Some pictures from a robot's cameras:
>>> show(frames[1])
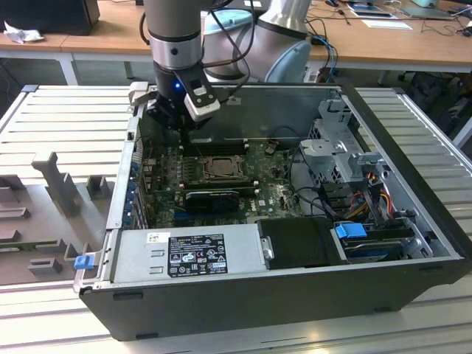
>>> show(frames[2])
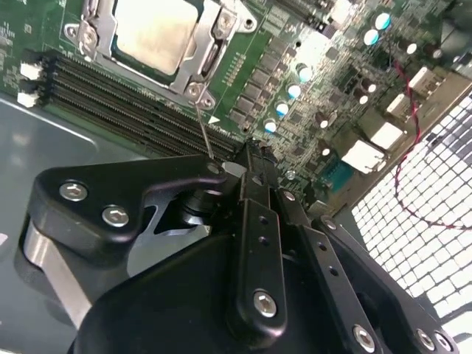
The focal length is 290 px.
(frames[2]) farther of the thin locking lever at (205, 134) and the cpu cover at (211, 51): The thin locking lever
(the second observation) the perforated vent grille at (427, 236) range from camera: 13.9 cm
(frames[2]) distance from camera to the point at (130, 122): 21.0 cm
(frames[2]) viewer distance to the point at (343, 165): 21.4 cm
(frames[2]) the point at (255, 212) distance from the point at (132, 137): 15.4 cm
